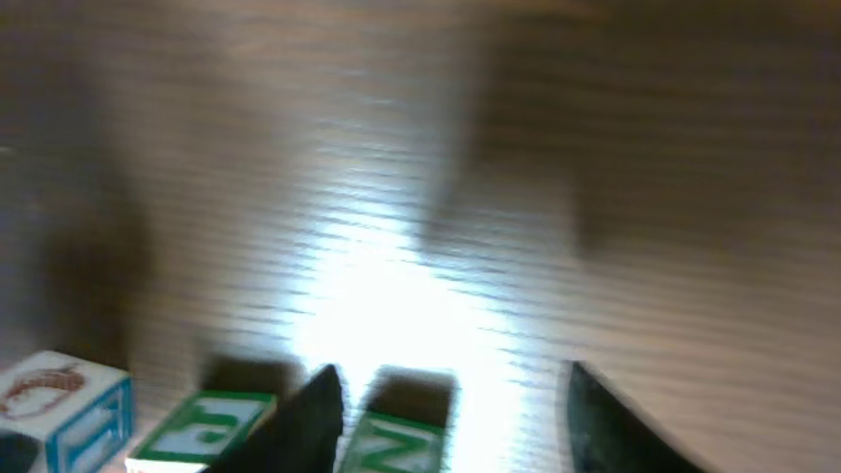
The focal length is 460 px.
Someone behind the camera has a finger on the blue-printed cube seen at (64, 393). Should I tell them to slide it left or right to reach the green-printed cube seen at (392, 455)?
right
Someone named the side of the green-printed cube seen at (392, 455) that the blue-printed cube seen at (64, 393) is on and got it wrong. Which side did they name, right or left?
right
